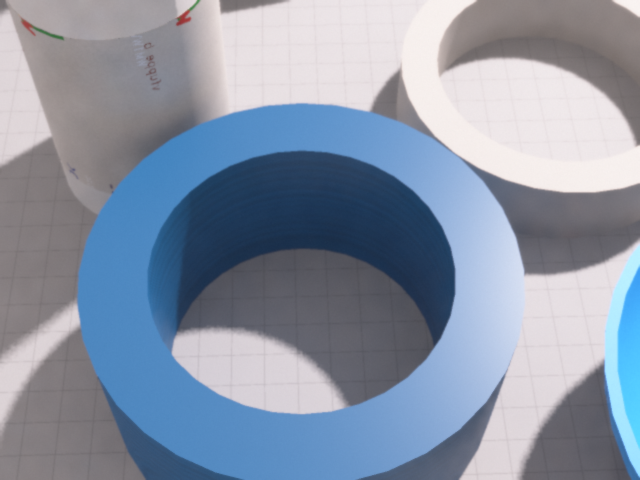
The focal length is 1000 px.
Tell me the distance between the spot at [187, 24] and the spot at [155, 428]. I need it in centimetres. Leave out the unit. 10.2
What is the depth value of the spot at [344, 369] in centimetres? Leave out the unit. 28.5
What's the distance from my viewpoint to the spot at [307, 167] in centimetres? Leave out the unit. 27.4
the depth at the spot at [187, 24] in centimetres? Leave out the unit. 25.6
Say how much deeper the spot at [597, 417] sits than the spot at [155, 428]. I need it in centimetres. Leave out the unit. 5.4
